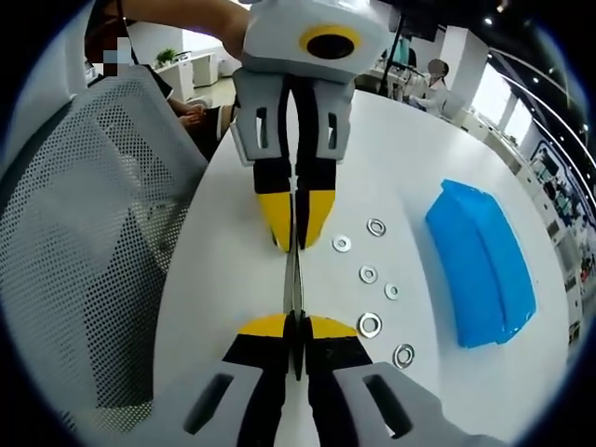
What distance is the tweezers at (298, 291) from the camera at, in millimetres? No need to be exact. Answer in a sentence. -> The distance from the camera to the tweezers at (298, 291) comes out to 133 mm.
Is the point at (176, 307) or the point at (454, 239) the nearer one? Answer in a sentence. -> From the camera's viewpoint, the closer of the point at (176, 307) and the point at (454, 239) is the point at (176, 307).
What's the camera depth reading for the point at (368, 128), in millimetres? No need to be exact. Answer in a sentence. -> Along the camera's viewing axis, the point at (368, 128) is 313 mm out.
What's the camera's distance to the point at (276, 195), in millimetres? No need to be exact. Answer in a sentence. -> From where the picture was taken, the point at (276, 195) is about 122 mm away.
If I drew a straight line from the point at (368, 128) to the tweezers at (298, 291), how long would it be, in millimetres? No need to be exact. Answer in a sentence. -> A straight line from the point at (368, 128) to the tweezers at (298, 291) would be 315 mm long.
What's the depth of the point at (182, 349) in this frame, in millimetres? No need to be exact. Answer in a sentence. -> The estimated depth of the point at (182, 349) from the camera is 97 mm.
